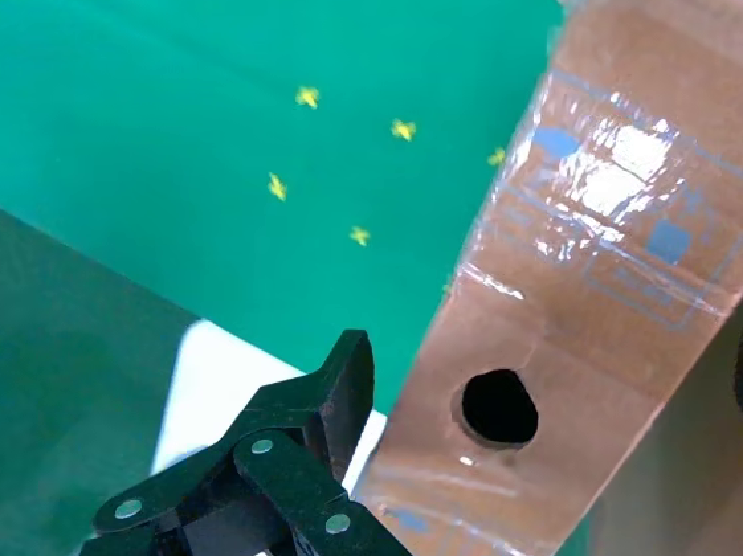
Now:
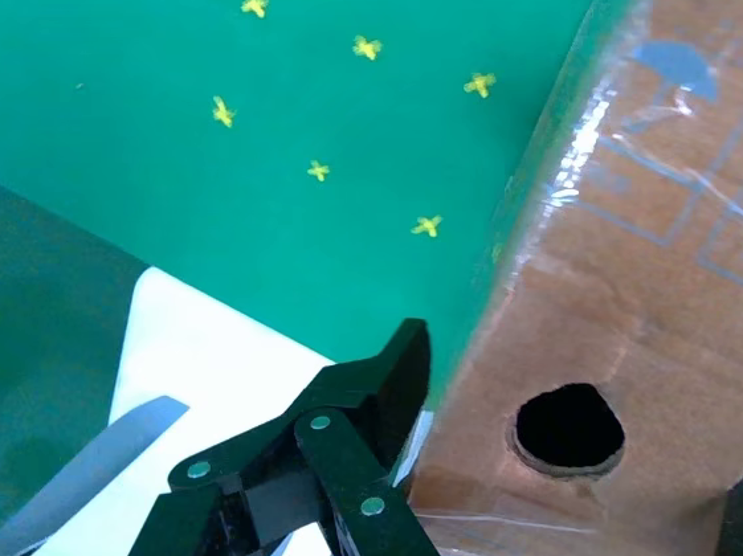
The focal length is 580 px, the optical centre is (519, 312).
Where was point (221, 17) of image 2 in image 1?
[279, 108]
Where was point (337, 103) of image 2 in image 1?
[375, 177]
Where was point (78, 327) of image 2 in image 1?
[131, 378]
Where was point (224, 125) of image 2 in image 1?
[278, 198]
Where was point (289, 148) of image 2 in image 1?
[333, 217]
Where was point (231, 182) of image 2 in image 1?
[279, 245]
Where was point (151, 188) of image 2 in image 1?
[208, 252]
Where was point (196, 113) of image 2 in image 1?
[253, 189]
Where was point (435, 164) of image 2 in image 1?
[460, 228]
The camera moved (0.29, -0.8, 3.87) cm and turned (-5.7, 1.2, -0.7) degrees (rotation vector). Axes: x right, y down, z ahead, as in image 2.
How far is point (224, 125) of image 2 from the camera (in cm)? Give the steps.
In image 1: (278, 198)
Lens distortion: small
Without the rotation = (278, 198) rotated by (5.7, -1.2, 0.7) degrees = (259, 132)
Disparity in x = 259 - 224 = 35 px
Pixels from centre = 259 - 519 = -260 px
Depth = (focal length × move right - pixels from centre × move ahead) / disparity = (580 × 0.29 - (-260) × 3.87) / 35 = (168.2 - (-1006.2)) / 35 = 1174.4 / 35 = 33.6 cm
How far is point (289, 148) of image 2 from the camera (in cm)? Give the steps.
In image 1: (333, 217)
Lens distortion: small
Without the rotation = (333, 217) rotated by (5.7, -1.2, 0.7) degrees = (317, 153)
Disparity in x = 317 - 289 = 28 px
Pixels from centre = 317 - 519 = -202 px
Depth = (focal length × move right - pixels from centre × move ahead) / disparity = (580 × 0.29 - (-202) × 3.87) / 28 = (168.2 - (-781.74)) / 28 = 949.94 / 28 = 33.9 cm
